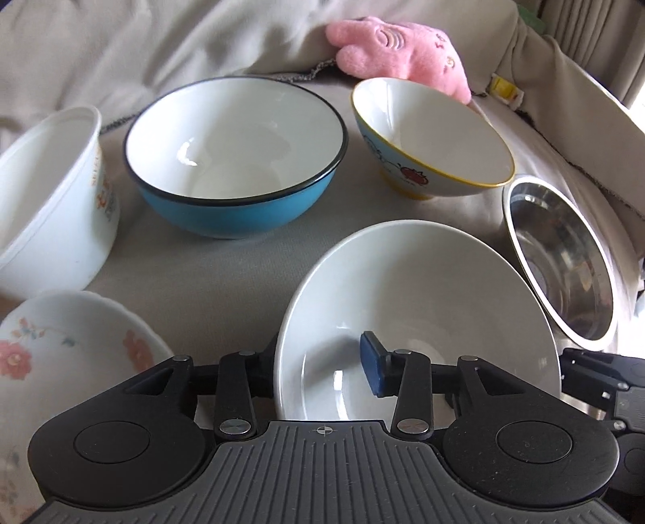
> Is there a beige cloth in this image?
yes
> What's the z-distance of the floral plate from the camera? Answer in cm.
roughly 13.4 cm
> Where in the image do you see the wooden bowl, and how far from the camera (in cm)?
I can't find the wooden bowl in this picture.
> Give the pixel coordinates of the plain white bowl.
(419, 290)
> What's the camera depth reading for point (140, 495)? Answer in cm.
roughly 3.5 cm
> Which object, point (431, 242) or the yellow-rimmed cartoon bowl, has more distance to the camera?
the yellow-rimmed cartoon bowl
